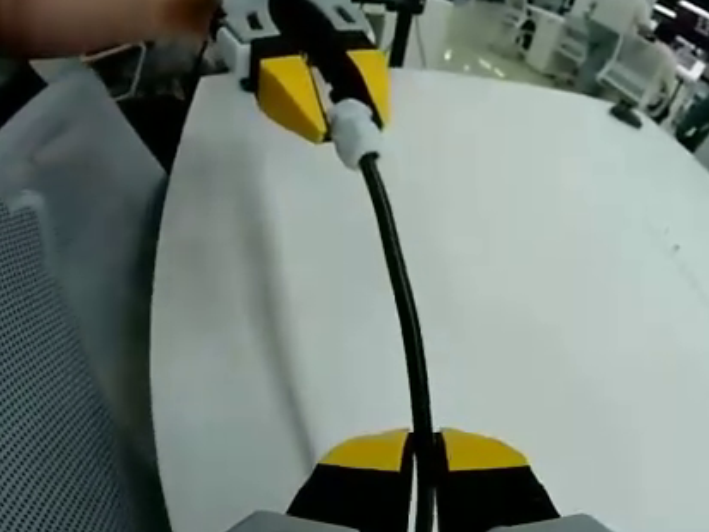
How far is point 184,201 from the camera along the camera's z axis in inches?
12.50

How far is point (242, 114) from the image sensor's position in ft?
1.44

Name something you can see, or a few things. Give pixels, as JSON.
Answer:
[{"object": "chair", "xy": [2, 397]}]

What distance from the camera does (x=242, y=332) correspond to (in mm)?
237

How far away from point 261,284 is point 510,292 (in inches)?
7.81

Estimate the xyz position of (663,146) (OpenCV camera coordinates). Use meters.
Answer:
(0.777, -0.307, 0.643)

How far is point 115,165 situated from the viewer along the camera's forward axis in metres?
0.28

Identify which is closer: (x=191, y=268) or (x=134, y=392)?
(x=134, y=392)

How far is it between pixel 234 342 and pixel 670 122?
3.58 m

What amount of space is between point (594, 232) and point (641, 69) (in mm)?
2892

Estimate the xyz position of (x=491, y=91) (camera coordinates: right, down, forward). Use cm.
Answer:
(25.6, -33.8, 60.7)

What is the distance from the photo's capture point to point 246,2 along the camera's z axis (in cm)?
16.4

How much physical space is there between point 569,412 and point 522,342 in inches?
2.59

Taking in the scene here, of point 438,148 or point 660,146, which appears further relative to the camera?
point 660,146

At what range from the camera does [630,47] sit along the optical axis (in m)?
1.90

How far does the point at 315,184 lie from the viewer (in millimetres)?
349

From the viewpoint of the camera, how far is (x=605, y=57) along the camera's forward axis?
2.24 metres

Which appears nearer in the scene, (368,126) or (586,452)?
(368,126)
